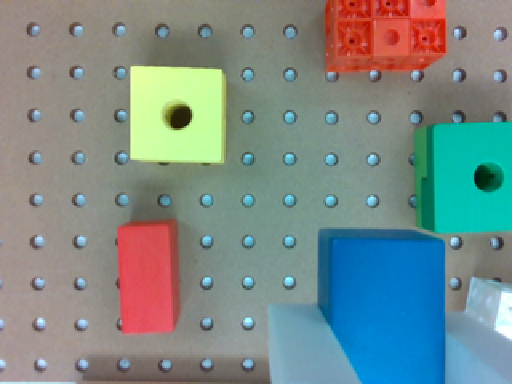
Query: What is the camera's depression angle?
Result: 88°.
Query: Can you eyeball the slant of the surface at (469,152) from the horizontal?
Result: 1°.
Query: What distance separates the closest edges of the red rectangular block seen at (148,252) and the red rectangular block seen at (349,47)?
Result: 0.123 m.
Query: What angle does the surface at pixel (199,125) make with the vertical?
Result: 89°.
